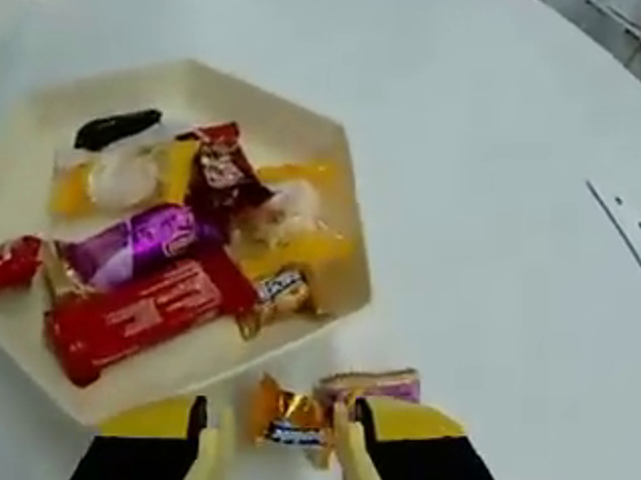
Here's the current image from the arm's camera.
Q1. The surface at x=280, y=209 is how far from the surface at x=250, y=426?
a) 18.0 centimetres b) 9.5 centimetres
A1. b)

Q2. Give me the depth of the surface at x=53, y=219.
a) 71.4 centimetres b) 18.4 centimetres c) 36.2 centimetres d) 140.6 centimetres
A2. b)

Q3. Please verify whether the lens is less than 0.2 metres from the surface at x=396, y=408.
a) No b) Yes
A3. b)

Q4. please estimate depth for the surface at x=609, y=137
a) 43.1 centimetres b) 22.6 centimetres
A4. a)

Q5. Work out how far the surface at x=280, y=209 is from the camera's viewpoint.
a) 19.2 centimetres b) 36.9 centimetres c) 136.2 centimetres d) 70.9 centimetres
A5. a)

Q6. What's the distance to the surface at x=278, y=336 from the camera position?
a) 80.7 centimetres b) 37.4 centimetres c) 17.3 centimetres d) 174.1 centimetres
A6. c)

